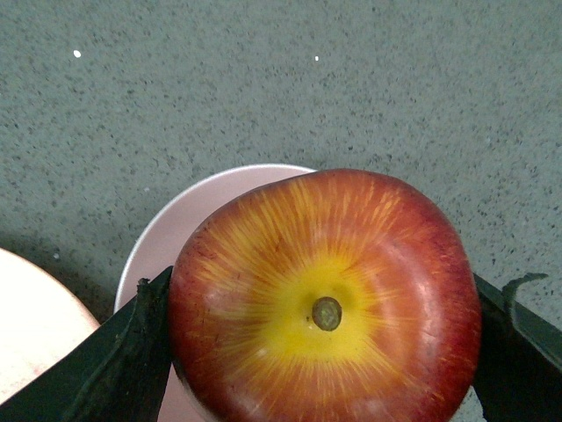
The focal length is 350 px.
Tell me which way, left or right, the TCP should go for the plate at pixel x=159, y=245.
left
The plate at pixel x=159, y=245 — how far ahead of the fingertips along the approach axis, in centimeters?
around 3.7 cm
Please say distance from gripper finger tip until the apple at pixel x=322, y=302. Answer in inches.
around 1.2 in
